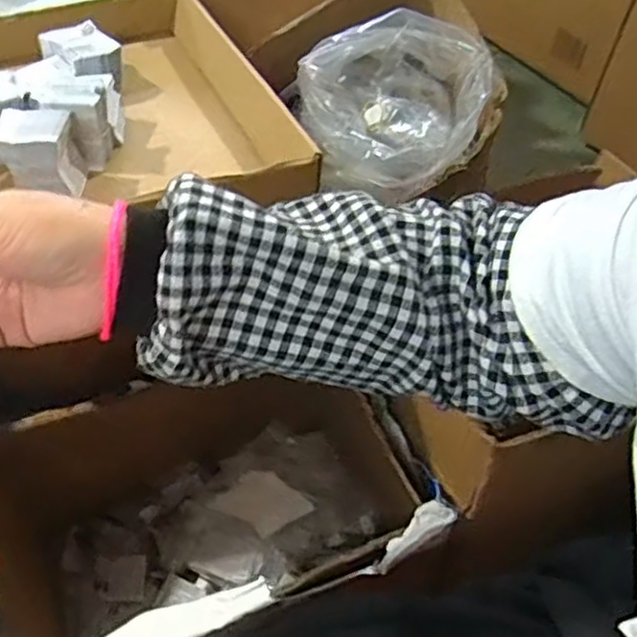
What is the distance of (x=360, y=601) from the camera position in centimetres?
53.2

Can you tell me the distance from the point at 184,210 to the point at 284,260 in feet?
0.157

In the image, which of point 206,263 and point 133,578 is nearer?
point 206,263

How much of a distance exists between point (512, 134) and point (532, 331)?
4.913 ft

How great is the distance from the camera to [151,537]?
3.128 feet

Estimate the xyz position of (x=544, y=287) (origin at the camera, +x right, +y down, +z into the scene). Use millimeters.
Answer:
(91, -14, 293)

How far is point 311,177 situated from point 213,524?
1.780ft

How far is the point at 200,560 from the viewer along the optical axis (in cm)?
92.1

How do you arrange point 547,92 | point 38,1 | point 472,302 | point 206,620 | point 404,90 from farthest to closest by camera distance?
point 547,92 > point 38,1 > point 404,90 > point 206,620 > point 472,302

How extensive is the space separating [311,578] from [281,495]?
205mm

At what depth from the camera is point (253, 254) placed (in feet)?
1.009

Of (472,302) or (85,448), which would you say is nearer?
(472,302)

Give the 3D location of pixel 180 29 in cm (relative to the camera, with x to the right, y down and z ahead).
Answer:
(-17.1, -36.0, 83.7)

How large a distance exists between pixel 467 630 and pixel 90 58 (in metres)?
0.629

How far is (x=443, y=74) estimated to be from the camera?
828 millimetres

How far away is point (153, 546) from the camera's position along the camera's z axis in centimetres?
94.7

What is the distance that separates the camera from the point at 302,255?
0.304 meters

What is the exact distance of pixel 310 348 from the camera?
0.338 metres

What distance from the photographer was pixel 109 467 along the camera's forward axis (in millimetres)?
982

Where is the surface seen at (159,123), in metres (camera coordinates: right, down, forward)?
(-0.171, -0.210, 0.735)

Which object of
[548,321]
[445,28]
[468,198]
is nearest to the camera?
[548,321]

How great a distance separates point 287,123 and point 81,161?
0.662ft

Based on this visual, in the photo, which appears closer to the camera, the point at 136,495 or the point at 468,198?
the point at 468,198
